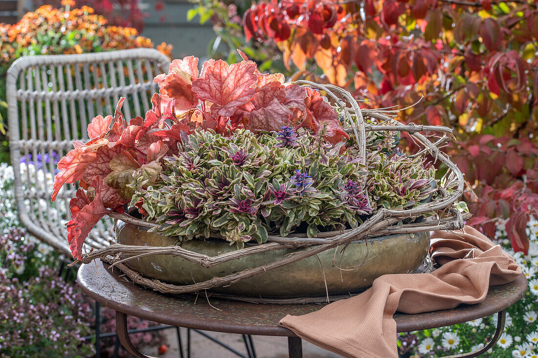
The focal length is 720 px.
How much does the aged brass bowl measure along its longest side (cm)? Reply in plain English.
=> Best guess, 40.1 centimetres.
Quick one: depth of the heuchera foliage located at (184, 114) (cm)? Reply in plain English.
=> About 110.3 centimetres.
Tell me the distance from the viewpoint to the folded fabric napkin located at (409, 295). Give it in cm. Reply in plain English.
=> I'd say 95.3 centimetres.
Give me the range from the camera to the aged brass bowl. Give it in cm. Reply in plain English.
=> Approximately 96.8 centimetres.
